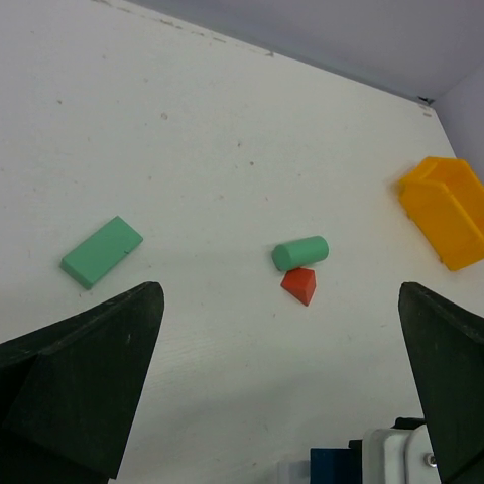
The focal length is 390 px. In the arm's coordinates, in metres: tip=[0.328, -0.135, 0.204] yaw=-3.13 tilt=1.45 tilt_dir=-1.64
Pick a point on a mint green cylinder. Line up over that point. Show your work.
Mint green cylinder: at (299, 252)
Where the gripper would land: (133, 405)
Error right in the image ≈ 0.129 m
Error up in the image ≈ 0.162 m
Image right, in the arm's axes = (cos(yaw), sin(yaw)) = (cos(-3.13), sin(-3.13)) = (-1.000, -0.012)
Image up, in the arm's axes = (-sin(yaw), cos(yaw)) = (0.012, -1.000)
Move = error right · image right + error up · image up = 0.129 · (-1.000, -0.012) + 0.162 · (0.012, -1.000) = (-0.127, -0.164) m
Goal = tip + move = (0.328, -0.135) + (-0.127, -0.164) = (0.201, -0.299) m
Distance to move = √((-0.127)² + (-0.164)²) = 0.207 m
Lined up before moving (within 0.02 m)? 0.207 ≥ 0.02, so no
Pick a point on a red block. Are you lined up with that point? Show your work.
Red block: at (297, 281)
Where the gripper would land: (133, 405)
Error right in the image ≈ 0.139 m
Error up in the image ≈ 0.138 m
Image right, in the arm's axes = (cos(yaw), sin(yaw)) = (cos(-3.13), sin(-3.13)) = (-1.000, -0.012)
Image up, in the arm's axes = (-sin(yaw), cos(yaw)) = (0.012, -1.000)
Move = error right · image right + error up · image up = 0.139 · (-1.000, -0.012) + 0.138 · (0.012, -1.000) = (-0.137, -0.140) m
Goal = tip + move = (0.328, -0.135) + (-0.137, -0.140) = (0.191, -0.275) m
Distance to move = √((-0.137)² + (-0.140)²) = 0.196 m
Lined up (within 0.02 m)? 0.196 ≥ 0.02, so no
